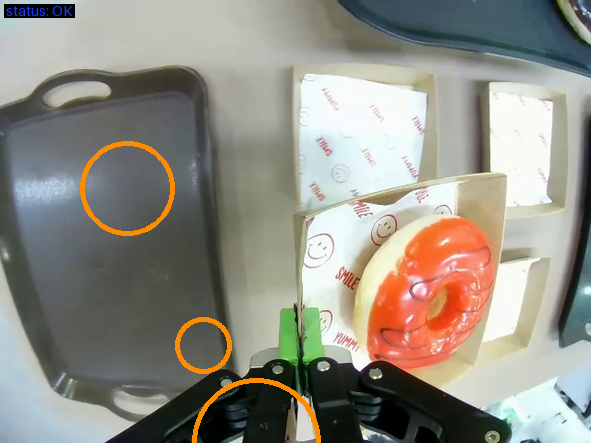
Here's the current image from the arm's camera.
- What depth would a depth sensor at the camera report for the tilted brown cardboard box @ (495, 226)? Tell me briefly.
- Approximately 16.7cm.
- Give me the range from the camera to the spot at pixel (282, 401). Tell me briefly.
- About 8.3cm from the camera.
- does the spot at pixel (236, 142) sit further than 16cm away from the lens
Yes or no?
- yes
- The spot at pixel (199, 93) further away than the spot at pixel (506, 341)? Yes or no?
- no
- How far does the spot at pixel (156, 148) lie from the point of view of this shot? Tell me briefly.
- It's roughly 29.5cm from the lens.
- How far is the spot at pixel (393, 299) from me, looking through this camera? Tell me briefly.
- Close to 14.7cm.
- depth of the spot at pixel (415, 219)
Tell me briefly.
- It's about 16.2cm away.
